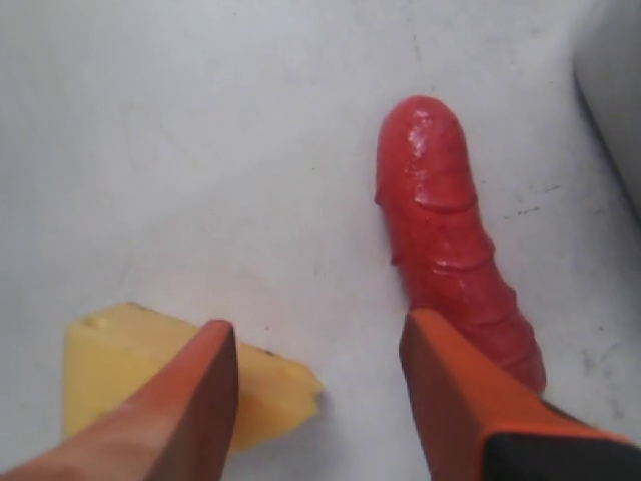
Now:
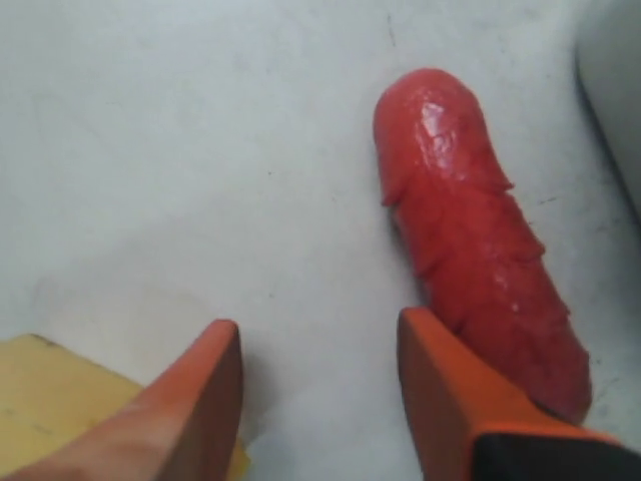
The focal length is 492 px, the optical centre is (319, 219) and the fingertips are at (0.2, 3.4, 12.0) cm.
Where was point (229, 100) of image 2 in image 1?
[279, 108]
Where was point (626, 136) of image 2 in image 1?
[616, 131]
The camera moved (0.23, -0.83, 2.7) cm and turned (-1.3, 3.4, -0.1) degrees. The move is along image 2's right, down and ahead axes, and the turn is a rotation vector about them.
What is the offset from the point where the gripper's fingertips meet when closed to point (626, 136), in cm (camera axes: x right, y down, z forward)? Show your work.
Match in image 1: (616, 131)
Lens distortion: small
Without the rotation = (616, 131) rotated by (1.3, -3.4, 0.1) degrees = (579, 123)
Disparity in x = 579 - 626 = -47 px
Pixels from centre = 579 - 319 = 260 px
Depth = (focal length * move right - pixels from centre * move ahead) / disparity = (492 * 0.23 - 260 * 2.7) / (-47) = (113.16 - 702) / (-47) = -588.84 / (-47) = 12.5 cm
Right of the camera = (x - centre x) * depth / focal length = (626 - 319) * 12.5 / 492 = 7.8 cm
Down from the camera = (y - centre y) * depth / focal length = (136 - 219) * 12.5 / 492 = -2.1 cm
Offset = (right, down, depth) - fingertips = (7.8, -2.1, 12.5) - (0.2, 3.4, 12.0) = (7.6, -5.5, 0.5) cm
Is that point where the fingertips would close? no
